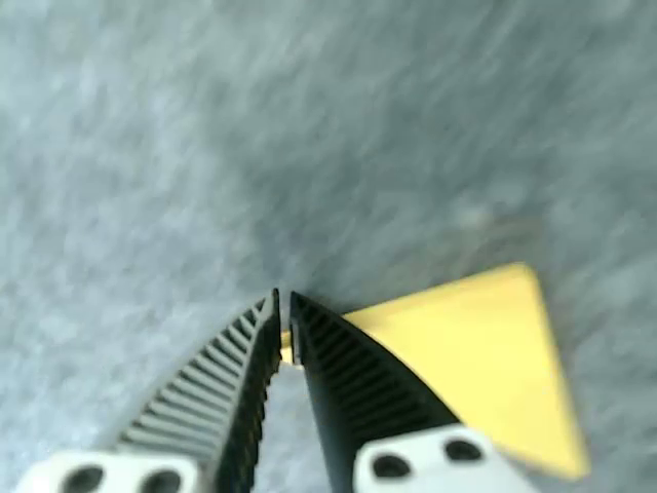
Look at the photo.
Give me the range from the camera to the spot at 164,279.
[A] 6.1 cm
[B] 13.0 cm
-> [B]
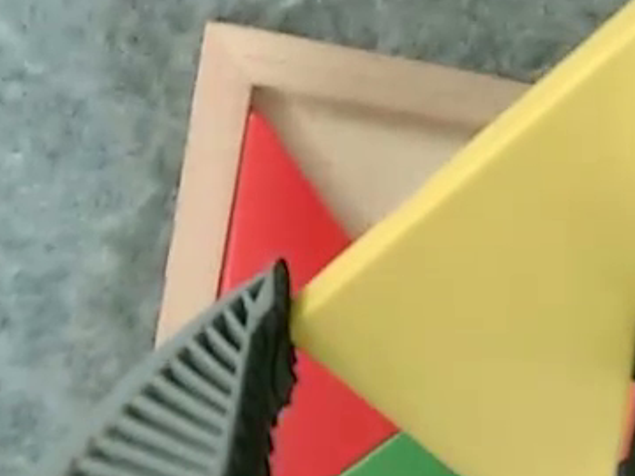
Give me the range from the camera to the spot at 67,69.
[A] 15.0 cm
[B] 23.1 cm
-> [A]
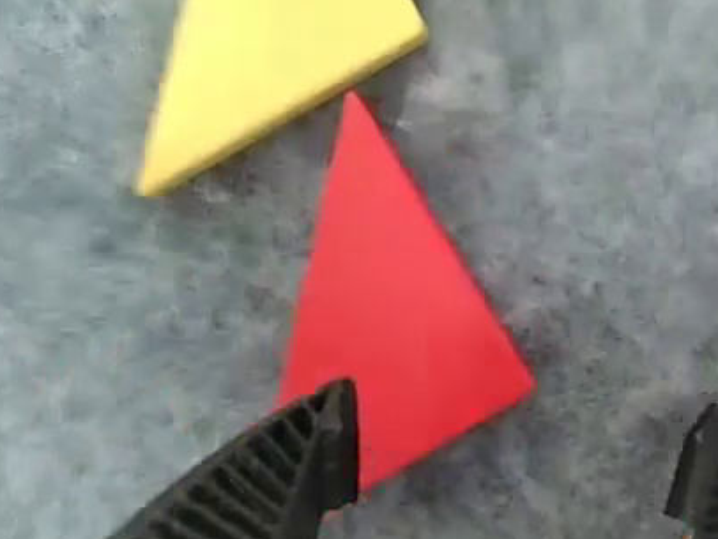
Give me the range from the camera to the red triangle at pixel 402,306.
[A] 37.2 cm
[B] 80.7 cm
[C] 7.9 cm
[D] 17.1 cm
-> [D]
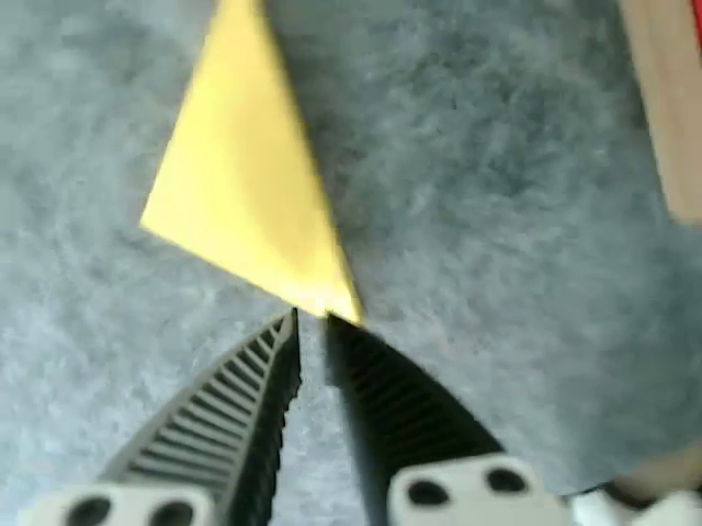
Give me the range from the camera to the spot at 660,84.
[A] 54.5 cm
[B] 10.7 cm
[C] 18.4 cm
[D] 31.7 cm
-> [B]
